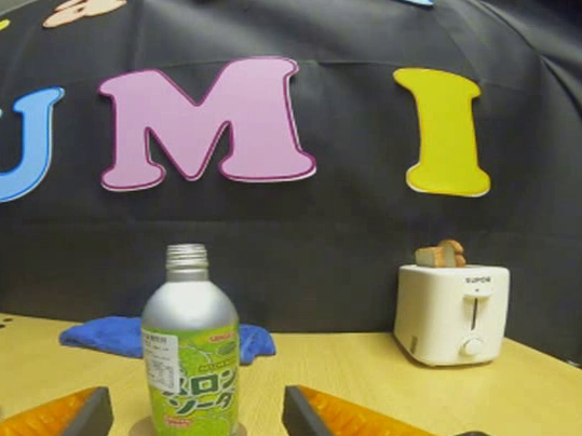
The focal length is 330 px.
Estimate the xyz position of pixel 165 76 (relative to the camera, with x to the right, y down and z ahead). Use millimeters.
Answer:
(-207, -327, 539)

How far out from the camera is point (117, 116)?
1.745ft

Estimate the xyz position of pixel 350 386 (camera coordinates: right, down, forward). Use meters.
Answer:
(0.083, 0.213, 0.331)

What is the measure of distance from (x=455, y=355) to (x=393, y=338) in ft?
0.562

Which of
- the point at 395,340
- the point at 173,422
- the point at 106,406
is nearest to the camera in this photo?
the point at 106,406

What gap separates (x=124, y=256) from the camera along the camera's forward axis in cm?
54.2

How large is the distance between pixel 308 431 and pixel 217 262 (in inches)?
18.87

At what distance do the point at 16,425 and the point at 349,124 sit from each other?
0.610 meters

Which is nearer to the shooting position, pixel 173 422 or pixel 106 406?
pixel 106 406

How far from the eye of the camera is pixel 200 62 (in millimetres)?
546

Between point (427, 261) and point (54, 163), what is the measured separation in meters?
0.727

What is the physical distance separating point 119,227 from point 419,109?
643 mm

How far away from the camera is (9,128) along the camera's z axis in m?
0.504

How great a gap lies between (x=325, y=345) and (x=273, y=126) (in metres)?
0.425

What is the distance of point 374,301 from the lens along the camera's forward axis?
0.575 m

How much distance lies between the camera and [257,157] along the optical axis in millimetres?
553

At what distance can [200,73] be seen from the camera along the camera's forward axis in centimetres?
54.5

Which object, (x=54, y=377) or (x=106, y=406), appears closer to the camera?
(x=106, y=406)

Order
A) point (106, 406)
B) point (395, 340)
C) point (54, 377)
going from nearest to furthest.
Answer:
point (106, 406) < point (54, 377) < point (395, 340)

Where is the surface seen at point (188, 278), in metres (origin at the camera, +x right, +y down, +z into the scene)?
(-0.068, 0.045, 0.206)

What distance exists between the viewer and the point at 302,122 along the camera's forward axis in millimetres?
557

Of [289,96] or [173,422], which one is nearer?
[173,422]

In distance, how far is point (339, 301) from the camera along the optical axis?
1.879 feet
